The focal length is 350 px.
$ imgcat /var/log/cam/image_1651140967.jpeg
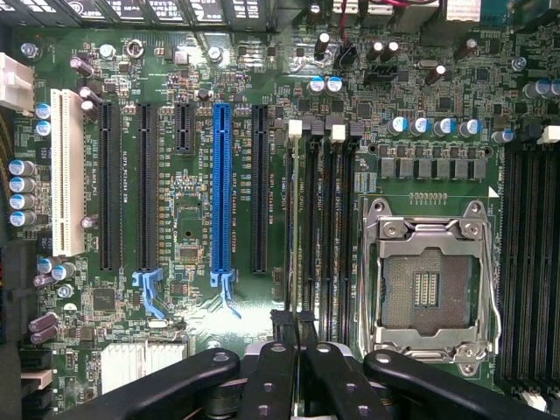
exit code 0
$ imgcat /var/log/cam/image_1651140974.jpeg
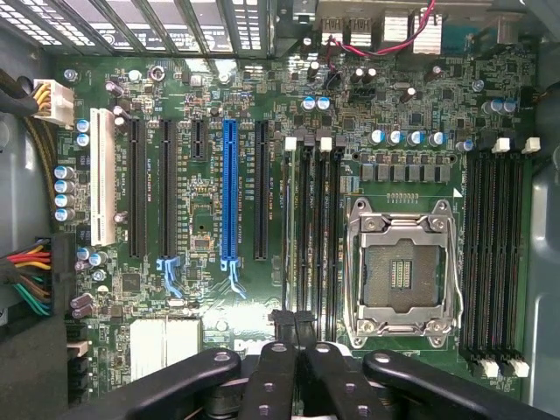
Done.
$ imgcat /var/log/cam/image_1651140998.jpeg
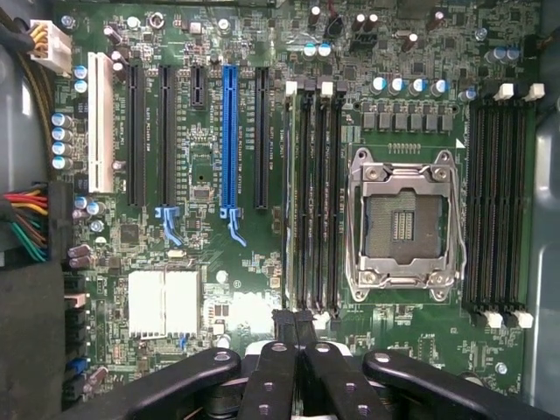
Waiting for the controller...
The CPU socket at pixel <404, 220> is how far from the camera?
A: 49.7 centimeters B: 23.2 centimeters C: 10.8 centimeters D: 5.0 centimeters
B

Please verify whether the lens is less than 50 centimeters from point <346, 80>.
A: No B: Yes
B

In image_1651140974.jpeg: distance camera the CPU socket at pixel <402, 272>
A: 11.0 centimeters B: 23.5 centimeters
B

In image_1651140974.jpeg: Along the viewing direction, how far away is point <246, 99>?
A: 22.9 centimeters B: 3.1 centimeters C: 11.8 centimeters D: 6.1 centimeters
A

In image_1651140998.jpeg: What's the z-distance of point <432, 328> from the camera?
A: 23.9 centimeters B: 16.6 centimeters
A

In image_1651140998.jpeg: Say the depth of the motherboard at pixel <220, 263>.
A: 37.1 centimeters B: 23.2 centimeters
B

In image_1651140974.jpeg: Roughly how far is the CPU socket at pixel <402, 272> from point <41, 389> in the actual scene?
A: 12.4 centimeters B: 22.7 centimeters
B

